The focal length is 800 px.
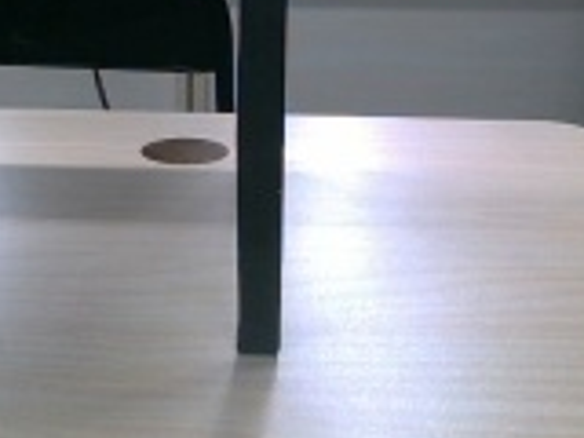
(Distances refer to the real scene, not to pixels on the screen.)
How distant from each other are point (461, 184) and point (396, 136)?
0.270ft

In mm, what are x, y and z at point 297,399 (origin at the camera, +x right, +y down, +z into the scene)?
(0, 41, 190)

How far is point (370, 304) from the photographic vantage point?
238 mm

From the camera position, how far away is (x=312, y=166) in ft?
1.22

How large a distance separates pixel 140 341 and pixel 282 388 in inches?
1.62

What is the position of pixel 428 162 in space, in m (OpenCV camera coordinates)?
(0.062, -0.027, 0.382)

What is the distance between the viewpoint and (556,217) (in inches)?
12.51

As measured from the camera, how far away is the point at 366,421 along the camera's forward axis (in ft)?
0.60

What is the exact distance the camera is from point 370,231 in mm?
293

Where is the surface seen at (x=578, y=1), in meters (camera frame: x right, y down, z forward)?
(0.522, -0.404, 1.524)

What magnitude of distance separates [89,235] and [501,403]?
0.484ft

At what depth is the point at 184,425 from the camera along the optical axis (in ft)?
0.58

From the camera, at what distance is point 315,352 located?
21.0 cm

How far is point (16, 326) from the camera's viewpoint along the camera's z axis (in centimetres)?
21.1

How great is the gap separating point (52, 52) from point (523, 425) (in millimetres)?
719

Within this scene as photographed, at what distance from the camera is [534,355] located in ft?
0.71

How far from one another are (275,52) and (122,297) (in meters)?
0.10
